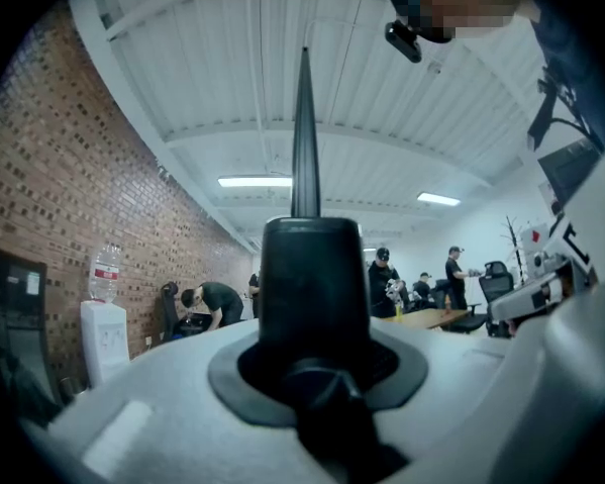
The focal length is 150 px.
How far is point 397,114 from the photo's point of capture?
3.662ft

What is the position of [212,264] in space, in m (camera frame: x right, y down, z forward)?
(-1.613, 0.402, 2.500)

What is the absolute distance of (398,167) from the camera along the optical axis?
1.851 meters

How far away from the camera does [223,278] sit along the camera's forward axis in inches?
115.28

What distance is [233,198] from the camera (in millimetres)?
2622

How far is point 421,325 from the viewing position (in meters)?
0.901

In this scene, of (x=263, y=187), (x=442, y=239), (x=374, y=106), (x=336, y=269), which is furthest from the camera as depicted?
(x=442, y=239)

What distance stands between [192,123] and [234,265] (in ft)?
10.076

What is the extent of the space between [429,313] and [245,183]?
2.497 m

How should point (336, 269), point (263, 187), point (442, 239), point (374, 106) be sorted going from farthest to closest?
point (442, 239)
point (263, 187)
point (374, 106)
point (336, 269)

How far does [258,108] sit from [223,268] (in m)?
2.857

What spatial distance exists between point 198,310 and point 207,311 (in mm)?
168

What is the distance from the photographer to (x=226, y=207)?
2585 mm

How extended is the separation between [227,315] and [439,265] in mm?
4285

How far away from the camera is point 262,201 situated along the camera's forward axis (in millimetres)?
2669

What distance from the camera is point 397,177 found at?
6.752 feet

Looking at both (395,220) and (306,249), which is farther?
(395,220)

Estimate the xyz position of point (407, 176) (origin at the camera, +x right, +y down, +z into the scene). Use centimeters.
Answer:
(166.2, -104.2, 200.1)

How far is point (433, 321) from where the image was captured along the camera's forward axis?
92.5 centimetres

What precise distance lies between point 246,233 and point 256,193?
1.662m

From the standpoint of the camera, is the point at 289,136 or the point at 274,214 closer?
the point at 289,136

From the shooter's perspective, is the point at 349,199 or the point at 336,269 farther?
the point at 349,199

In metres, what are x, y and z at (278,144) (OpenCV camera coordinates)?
(-0.288, -1.134, 1.585)
